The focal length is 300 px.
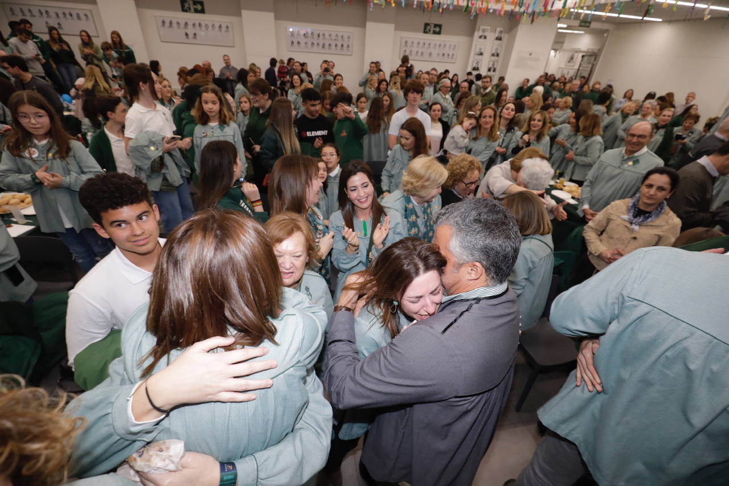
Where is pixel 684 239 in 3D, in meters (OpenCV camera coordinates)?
(2.33, -0.02, 2.22)

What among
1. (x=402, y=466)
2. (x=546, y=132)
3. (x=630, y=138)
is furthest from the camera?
(x=546, y=132)

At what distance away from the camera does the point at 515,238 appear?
53.1 inches

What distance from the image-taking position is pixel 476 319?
117cm

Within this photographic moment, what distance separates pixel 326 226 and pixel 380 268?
147 centimetres

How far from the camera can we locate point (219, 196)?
2381mm

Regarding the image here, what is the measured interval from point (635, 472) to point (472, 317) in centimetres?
102

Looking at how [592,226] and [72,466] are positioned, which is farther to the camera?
[592,226]

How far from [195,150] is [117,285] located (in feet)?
9.29

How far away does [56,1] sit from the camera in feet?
30.9

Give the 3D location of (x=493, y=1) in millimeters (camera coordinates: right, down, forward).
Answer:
(3904, -7290, 9195)

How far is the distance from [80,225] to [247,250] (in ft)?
10.3

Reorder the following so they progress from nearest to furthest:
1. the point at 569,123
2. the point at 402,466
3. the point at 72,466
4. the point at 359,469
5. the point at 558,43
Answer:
the point at 72,466, the point at 402,466, the point at 359,469, the point at 569,123, the point at 558,43

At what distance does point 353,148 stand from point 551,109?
14.5ft

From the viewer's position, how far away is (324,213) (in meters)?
3.24

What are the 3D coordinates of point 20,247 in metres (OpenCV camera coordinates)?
(-2.88, 0.04, 2.54)

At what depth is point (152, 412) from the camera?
78cm

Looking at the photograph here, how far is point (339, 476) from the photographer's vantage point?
1.99 metres

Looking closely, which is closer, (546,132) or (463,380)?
(463,380)

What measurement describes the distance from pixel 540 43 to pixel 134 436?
1542 centimetres

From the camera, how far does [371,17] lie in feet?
36.0

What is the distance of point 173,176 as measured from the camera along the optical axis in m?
3.50

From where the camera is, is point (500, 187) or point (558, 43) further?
point (558, 43)
